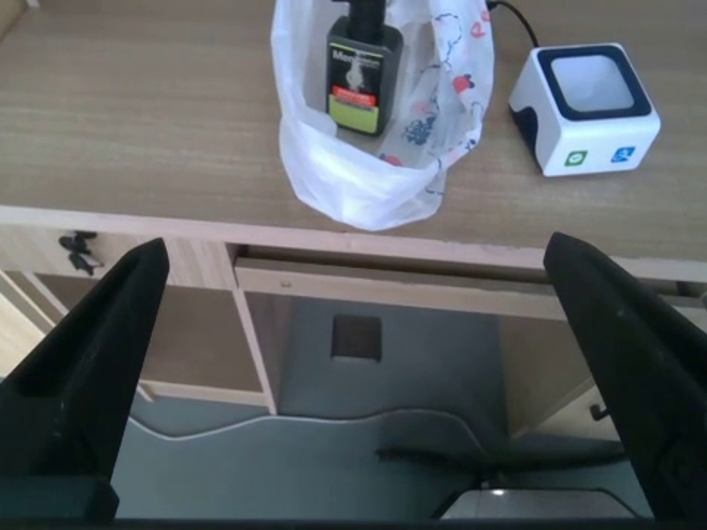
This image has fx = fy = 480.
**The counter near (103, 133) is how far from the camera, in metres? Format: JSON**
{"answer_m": 0.49}

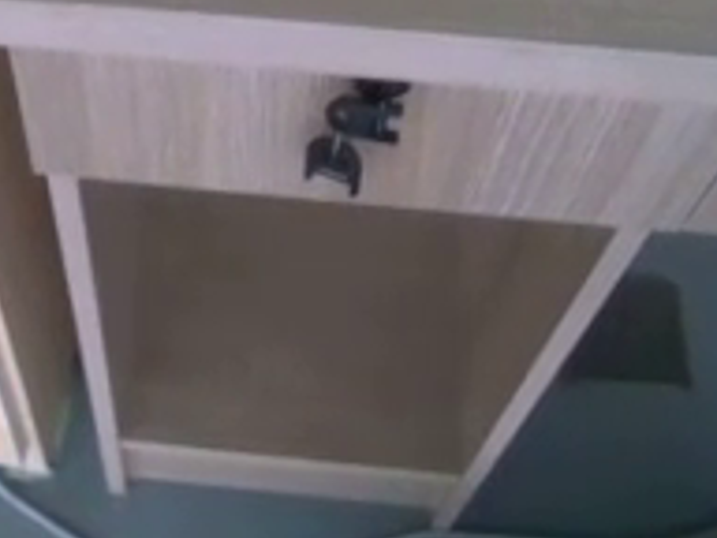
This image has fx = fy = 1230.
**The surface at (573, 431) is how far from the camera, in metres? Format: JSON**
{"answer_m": 1.17}

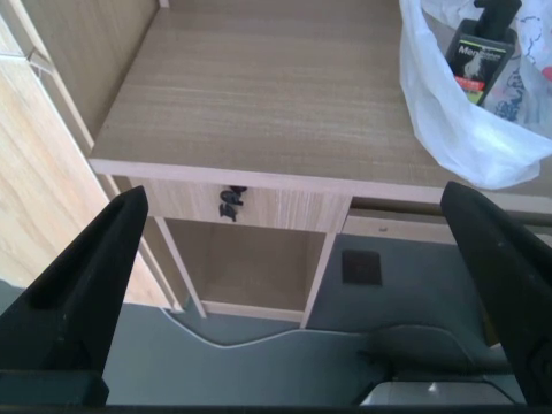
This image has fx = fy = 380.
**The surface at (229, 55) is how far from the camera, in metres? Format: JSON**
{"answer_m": 0.56}

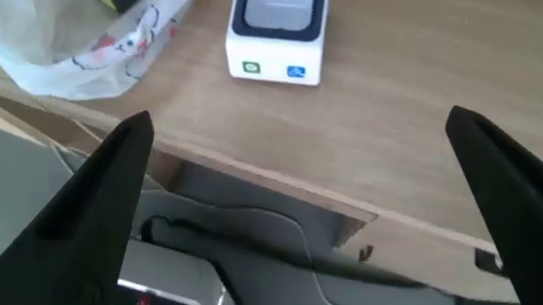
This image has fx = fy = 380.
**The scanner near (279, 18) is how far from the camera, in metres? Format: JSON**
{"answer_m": 0.36}

